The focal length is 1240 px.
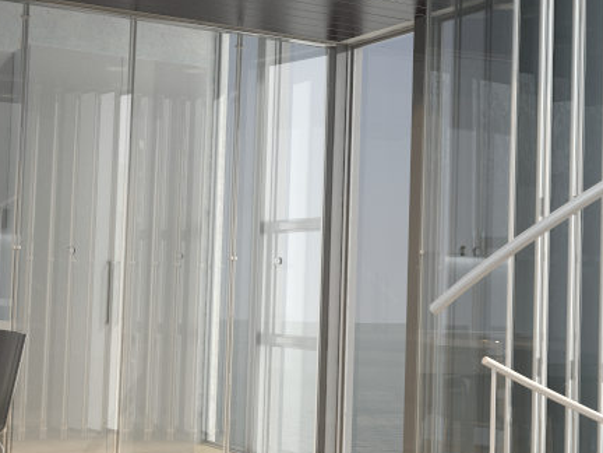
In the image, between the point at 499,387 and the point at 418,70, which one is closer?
the point at 499,387

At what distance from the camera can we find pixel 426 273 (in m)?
5.44

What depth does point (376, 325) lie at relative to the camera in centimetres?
741

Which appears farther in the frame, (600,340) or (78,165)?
(78,165)

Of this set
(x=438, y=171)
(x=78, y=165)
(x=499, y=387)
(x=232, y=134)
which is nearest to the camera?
(x=499, y=387)

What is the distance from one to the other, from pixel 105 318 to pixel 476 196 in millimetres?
2632

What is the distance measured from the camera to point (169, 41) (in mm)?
7172

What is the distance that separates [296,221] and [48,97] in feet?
5.70

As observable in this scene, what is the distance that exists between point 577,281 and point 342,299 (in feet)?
9.07

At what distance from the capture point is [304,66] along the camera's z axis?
765 centimetres

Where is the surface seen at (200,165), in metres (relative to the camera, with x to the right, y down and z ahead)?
(-0.59, -0.36, 7.23)

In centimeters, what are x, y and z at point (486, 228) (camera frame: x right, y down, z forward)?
(74, 1, 505)

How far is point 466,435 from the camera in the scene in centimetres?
510

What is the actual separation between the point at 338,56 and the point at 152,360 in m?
2.23

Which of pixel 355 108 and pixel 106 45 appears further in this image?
pixel 355 108

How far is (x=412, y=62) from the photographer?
725 centimetres

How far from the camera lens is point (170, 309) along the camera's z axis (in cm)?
712

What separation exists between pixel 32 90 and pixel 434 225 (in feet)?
8.30

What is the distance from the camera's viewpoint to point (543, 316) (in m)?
4.97

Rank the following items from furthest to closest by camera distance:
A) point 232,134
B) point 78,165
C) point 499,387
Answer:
point 232,134, point 78,165, point 499,387

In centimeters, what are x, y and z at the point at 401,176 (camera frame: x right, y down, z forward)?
(58, -29, 728)

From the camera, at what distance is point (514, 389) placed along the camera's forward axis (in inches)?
198

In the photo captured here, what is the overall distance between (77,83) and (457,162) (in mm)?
2535
